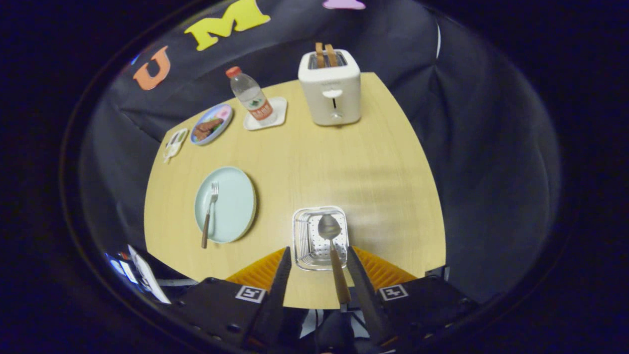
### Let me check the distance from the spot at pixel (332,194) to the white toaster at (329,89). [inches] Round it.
9 inches

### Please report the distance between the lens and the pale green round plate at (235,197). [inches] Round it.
14 inches

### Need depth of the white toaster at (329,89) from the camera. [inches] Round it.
10 inches

